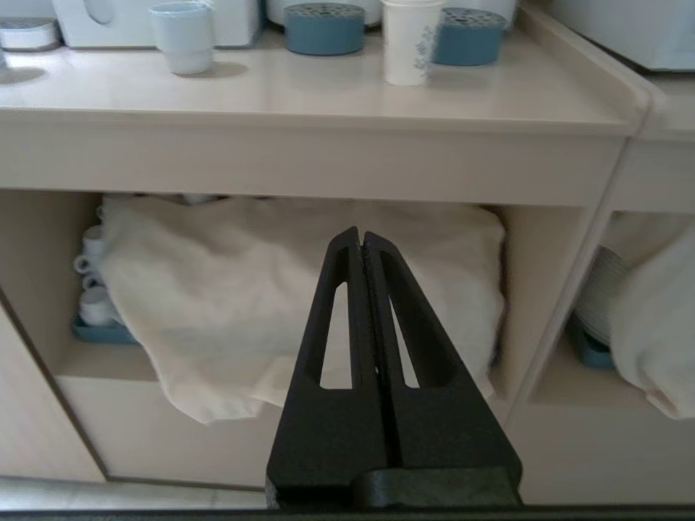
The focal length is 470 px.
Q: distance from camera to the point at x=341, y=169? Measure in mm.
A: Close to 542 mm.
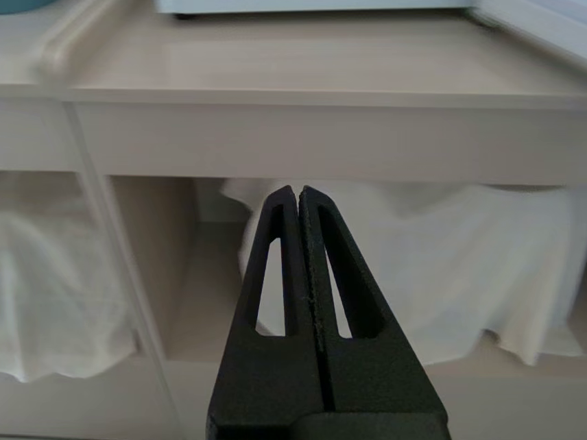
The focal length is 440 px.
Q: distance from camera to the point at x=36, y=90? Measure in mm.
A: Close to 393 mm.
